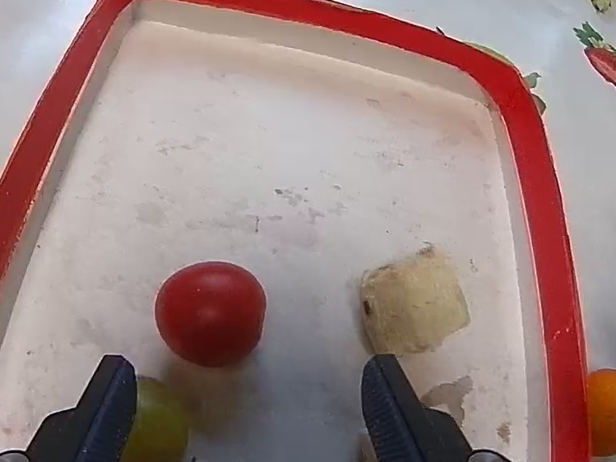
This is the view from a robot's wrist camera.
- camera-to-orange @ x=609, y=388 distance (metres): 0.153
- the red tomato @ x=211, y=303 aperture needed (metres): 0.032
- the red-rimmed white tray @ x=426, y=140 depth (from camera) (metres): 0.224
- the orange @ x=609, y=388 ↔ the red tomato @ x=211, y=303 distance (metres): 0.155
